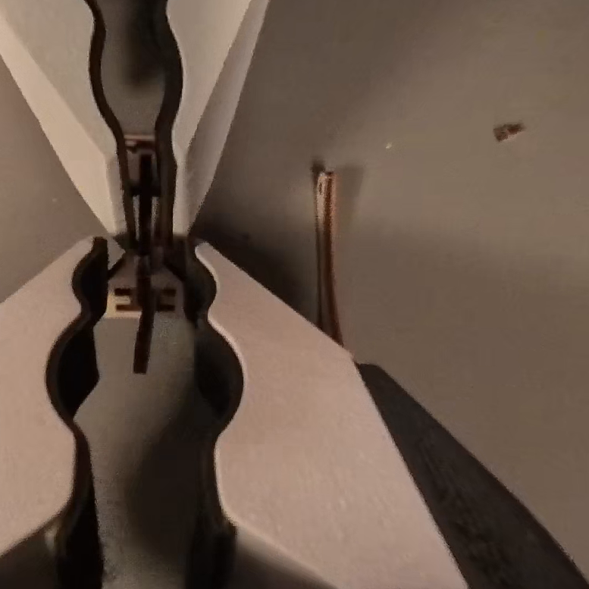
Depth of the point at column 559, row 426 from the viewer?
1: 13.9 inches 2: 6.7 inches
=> 2
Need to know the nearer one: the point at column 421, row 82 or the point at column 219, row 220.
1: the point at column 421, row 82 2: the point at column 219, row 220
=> 2
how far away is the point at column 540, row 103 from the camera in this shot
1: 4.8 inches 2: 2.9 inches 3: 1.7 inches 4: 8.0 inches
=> 4
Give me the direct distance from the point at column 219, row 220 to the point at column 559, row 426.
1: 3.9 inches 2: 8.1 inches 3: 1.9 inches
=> 1
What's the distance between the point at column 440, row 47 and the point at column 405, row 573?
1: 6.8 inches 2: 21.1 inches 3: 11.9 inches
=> 1
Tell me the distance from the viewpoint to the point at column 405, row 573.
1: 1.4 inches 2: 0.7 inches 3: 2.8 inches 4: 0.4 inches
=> 3
